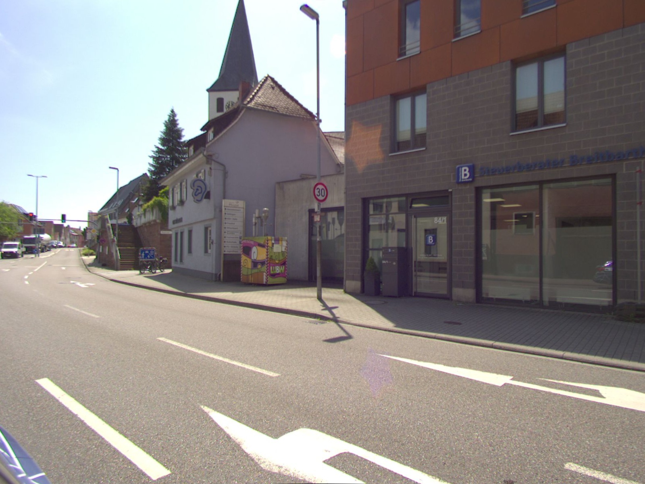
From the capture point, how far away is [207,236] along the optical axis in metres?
19.3

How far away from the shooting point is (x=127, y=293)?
47.4ft

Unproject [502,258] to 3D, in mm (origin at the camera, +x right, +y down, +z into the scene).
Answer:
(4560, 408, 10210)

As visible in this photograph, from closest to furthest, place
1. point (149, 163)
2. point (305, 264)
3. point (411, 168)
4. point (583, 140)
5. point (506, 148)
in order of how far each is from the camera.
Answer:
point (583, 140) < point (506, 148) < point (411, 168) < point (305, 264) < point (149, 163)

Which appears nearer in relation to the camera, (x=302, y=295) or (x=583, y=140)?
(x=583, y=140)

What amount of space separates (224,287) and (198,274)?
5.46 meters

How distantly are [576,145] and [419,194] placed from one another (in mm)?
3978

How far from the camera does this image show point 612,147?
28.0 feet

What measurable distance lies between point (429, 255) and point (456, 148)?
2.94m

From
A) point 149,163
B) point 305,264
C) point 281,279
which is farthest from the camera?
point 149,163

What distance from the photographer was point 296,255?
18.1 metres

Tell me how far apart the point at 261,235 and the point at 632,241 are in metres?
11.5

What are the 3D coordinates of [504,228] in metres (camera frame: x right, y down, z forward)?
(4.60, -0.34, 10.16)

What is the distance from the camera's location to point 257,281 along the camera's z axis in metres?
15.9

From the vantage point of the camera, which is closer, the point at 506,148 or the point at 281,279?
the point at 506,148

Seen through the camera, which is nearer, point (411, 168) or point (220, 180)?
point (411, 168)

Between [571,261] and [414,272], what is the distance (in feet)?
12.7

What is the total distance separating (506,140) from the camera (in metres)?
9.95

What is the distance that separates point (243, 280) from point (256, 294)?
3.61 m

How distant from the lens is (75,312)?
9.33 m

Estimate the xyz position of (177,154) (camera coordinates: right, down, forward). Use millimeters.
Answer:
(-18943, -11126, 52633)

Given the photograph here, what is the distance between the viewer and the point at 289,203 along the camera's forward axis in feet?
60.3

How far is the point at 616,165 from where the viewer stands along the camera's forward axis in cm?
849
